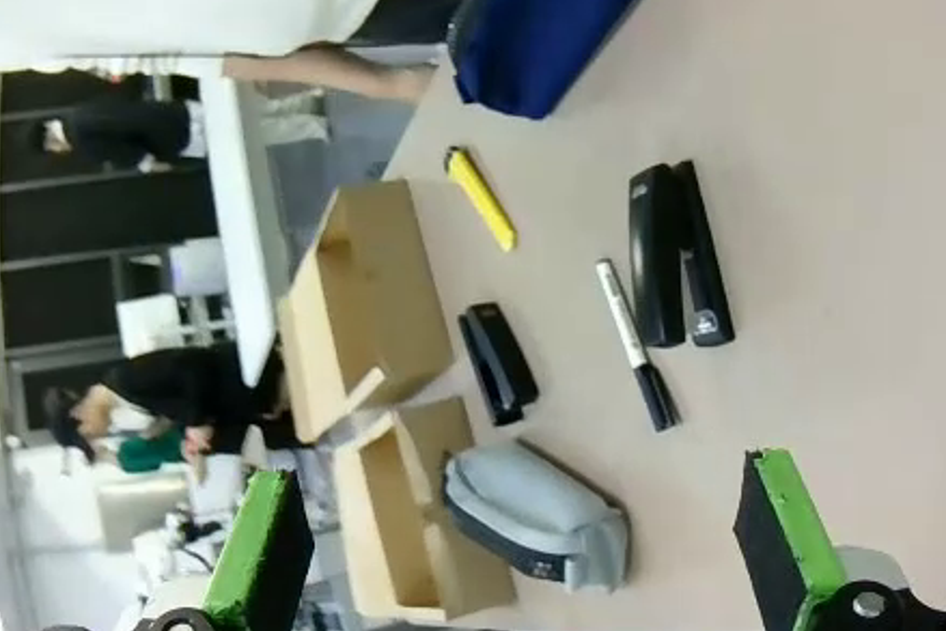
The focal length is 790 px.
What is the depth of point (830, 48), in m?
0.381
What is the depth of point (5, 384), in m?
5.496
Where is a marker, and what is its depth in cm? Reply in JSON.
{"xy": [462, 169], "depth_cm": 78.3}
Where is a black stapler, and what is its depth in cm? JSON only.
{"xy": [669, 220], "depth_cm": 48.5}
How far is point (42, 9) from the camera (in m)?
0.689
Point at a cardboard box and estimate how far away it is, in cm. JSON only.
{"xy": [442, 582], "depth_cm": 79.9}
